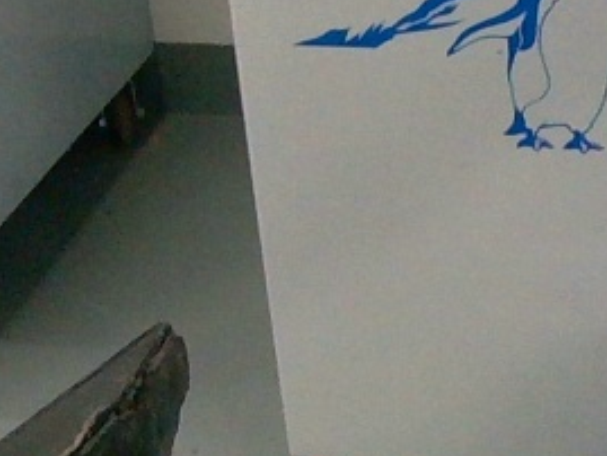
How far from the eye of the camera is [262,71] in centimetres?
49.3

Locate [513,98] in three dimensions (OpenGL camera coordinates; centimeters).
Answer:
(10.7, 6.7, -45.1)

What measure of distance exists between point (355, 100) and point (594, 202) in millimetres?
141

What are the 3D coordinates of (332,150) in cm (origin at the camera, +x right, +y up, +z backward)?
(1.7, 4.4, -50.8)

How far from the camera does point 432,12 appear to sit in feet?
1.432

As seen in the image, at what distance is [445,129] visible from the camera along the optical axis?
475mm

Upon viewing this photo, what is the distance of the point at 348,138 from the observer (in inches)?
19.72

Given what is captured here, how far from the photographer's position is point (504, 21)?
42.8cm

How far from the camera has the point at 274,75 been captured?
492mm

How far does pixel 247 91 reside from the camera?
0.495 metres

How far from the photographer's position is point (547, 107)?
0.447 meters

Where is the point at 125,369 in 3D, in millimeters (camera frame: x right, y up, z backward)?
(-17, -14, -93)

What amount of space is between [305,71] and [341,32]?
3.5 cm

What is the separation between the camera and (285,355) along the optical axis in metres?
0.613
